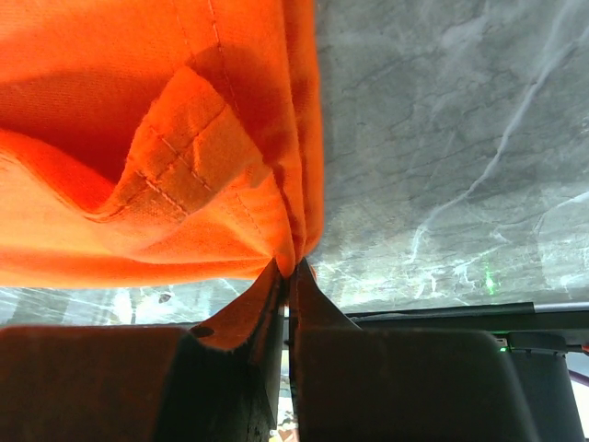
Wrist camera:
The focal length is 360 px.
### Work out how far the orange cloth at (162, 156) is from the camera's viewpoint. Report lengths in cm.
7.0 centimeters.

### In image terms, is the orange cloth at (162, 156) left of the end effector? Answer yes or no.
Yes.

